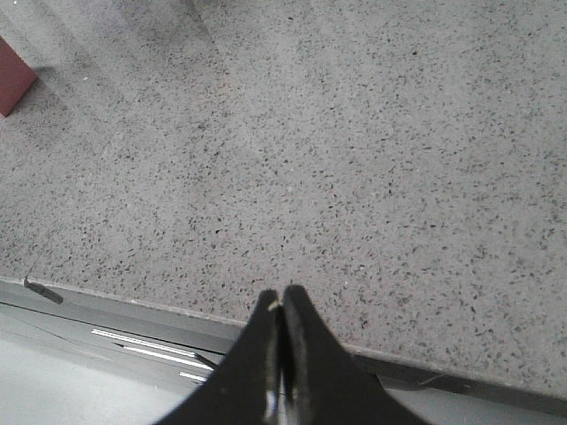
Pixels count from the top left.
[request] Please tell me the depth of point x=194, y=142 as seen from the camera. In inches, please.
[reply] 13in.
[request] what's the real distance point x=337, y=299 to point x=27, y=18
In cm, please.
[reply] 57cm.
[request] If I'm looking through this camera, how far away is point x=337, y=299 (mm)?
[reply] 233mm.
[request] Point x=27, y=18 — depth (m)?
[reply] 0.57m.
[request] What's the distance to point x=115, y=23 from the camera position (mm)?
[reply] 487mm.
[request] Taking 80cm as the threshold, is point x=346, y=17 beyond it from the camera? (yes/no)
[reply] No.
